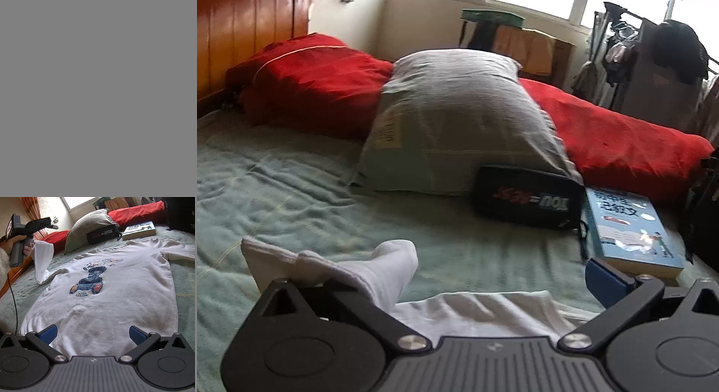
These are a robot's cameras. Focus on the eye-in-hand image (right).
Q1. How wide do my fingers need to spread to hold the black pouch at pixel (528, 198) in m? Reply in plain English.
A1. The black pouch at pixel (528, 198): about 0.098 m.

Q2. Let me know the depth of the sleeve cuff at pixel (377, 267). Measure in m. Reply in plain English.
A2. Depth: 0.109 m.

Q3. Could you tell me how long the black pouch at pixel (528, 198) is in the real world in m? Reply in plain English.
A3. Around 0.205 m long.

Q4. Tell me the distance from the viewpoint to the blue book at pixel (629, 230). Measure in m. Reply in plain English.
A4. About 0.520 m.

